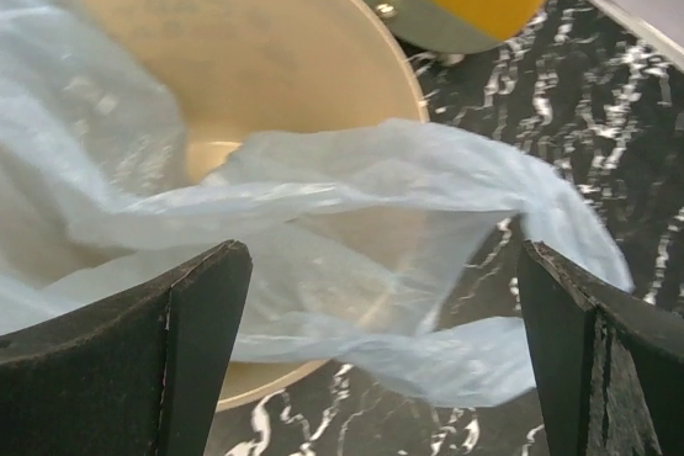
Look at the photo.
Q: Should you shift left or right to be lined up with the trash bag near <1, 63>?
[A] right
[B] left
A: B
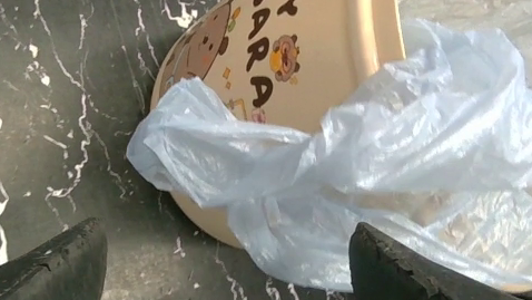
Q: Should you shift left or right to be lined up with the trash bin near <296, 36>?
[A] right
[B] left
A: A
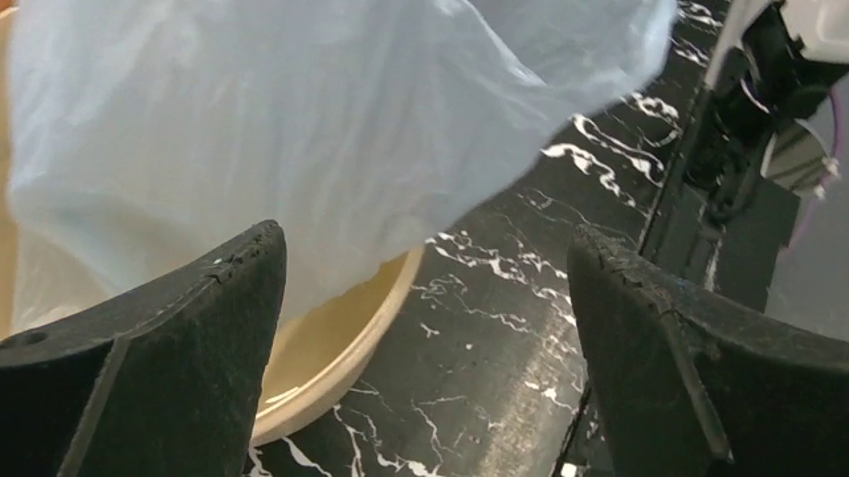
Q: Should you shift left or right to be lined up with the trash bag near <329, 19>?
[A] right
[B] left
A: B
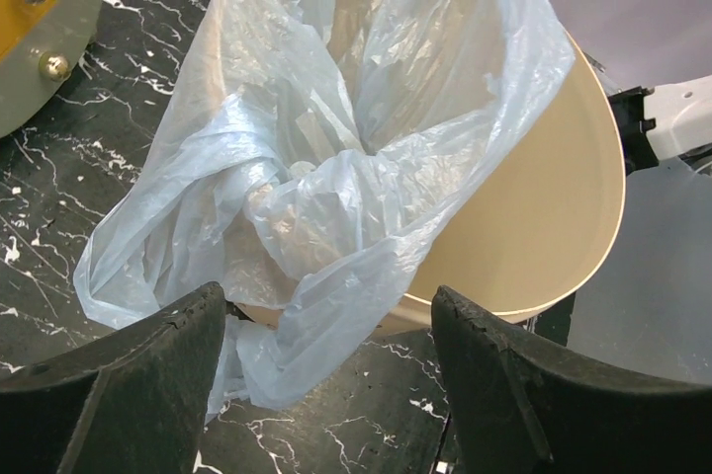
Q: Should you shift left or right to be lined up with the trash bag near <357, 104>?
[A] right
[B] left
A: A
